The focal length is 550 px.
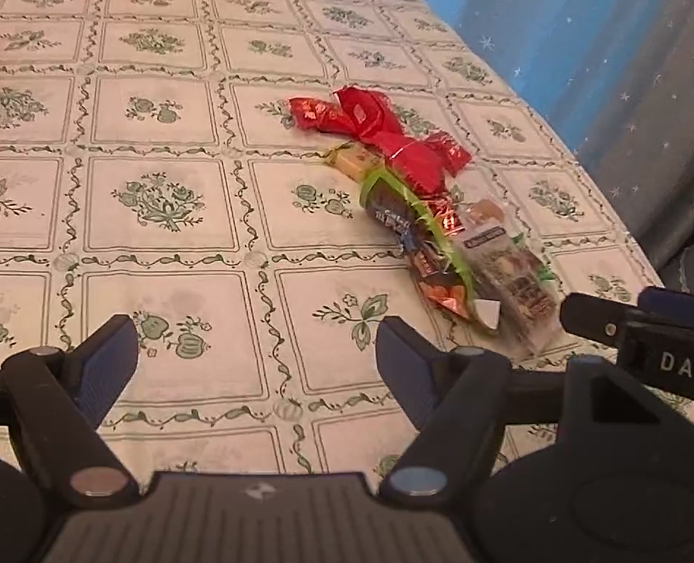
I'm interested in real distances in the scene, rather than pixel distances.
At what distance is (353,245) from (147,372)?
0.142 meters

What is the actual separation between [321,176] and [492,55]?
714 millimetres

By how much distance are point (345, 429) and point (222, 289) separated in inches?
3.69

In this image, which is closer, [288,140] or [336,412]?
[336,412]

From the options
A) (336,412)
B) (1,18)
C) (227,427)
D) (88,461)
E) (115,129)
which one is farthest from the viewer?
(1,18)

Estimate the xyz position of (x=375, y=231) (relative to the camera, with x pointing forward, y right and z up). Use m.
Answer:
(0.334, 0.018, 0.030)

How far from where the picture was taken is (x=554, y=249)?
0.379 metres

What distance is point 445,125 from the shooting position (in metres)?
0.441

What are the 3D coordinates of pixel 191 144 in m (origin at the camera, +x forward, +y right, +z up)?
(0.332, -0.100, 0.087)

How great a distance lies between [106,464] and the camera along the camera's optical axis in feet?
0.211

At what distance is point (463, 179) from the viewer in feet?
1.310

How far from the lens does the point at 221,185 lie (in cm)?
31.8

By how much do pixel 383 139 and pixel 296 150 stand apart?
61 mm

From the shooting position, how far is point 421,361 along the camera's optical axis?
114 millimetres

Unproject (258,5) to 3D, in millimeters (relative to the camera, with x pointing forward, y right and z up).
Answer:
(475, -81, 266)

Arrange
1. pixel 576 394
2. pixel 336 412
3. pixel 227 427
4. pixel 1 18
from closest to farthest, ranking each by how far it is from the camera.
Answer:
pixel 576 394 → pixel 227 427 → pixel 336 412 → pixel 1 18

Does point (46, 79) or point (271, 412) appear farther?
point (46, 79)

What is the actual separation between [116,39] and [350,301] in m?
0.282

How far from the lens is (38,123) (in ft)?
0.984

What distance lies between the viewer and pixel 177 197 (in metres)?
0.300

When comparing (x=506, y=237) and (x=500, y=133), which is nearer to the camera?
(x=506, y=237)

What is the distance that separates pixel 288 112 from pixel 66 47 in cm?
18.3

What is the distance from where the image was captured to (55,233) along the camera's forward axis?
0.259m
